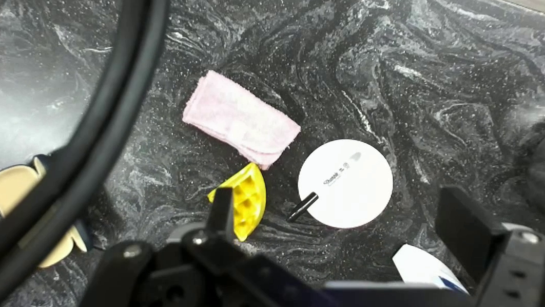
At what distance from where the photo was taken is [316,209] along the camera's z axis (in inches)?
19.32

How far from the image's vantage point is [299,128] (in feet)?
1.646

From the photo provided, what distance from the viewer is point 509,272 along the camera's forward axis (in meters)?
0.093

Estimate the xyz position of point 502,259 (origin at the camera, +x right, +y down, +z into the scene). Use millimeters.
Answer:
(59, 27, 98)

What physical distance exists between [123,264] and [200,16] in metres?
0.451

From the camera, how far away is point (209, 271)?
10.1 cm

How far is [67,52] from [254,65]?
0.258 metres

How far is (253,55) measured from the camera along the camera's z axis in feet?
1.646

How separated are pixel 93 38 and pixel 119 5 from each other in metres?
0.058

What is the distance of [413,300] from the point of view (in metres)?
0.091

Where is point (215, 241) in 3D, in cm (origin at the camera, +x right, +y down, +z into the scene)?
(-1.7, 2.7, 11.3)

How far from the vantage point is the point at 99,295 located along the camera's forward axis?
88 mm

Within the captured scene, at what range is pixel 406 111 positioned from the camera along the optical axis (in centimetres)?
50.6

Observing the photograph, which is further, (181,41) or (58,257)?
(58,257)

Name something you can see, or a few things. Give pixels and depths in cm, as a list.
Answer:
- pink towel [243,119]: 49.7 cm
- white bowl [364,204]: 48.7 cm
- sharpie [330,181]: 49.2 cm

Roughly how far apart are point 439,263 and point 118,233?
1.548ft

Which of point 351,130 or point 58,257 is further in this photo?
point 58,257

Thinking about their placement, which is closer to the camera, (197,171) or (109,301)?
(109,301)
